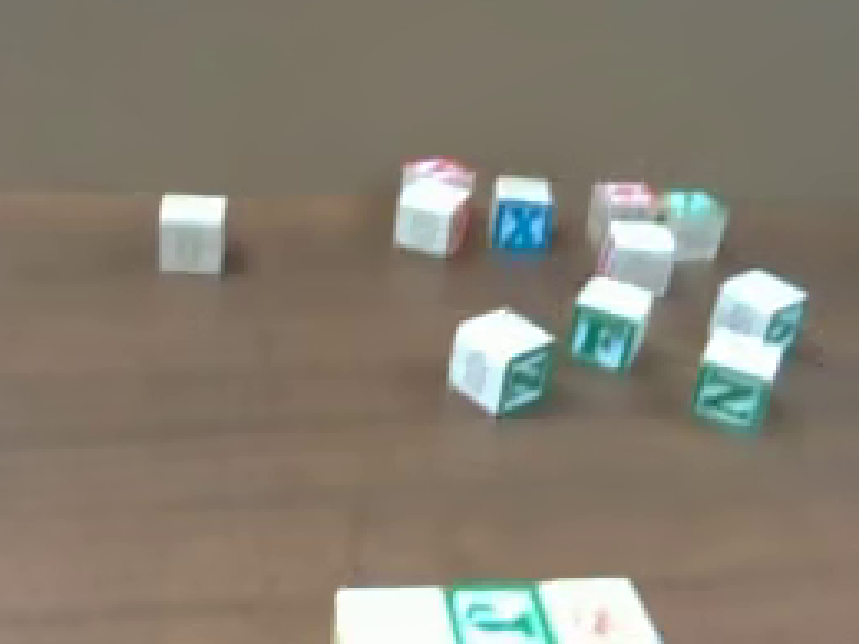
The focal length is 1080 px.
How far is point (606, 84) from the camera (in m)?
0.642
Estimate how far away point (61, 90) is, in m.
0.588
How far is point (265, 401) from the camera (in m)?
0.445
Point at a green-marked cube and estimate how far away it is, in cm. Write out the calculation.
Position in the image: (609, 328)
Edge pixels: (600, 364), (618, 283)
Span in pixels = sqrt((618 - 600)^2 + (364 - 283)^2) = 83 px
Real span ≈ 3.8 cm
Distance from the camera = focal length * real span / span in pixels = 1080 * 3.8 / 83 = 49.4 cm
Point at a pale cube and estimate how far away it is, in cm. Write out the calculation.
Position in the image: (500, 345)
Edge pixels: (496, 414), (505, 312)
Span in pixels = sqrt((505 - 496)^2 + (414 - 312)^2) = 102 px
Real span ≈ 4.4 cm
Distance from the camera = focal length * real span / span in pixels = 1080 * 4.4 / 102 = 46.6 cm
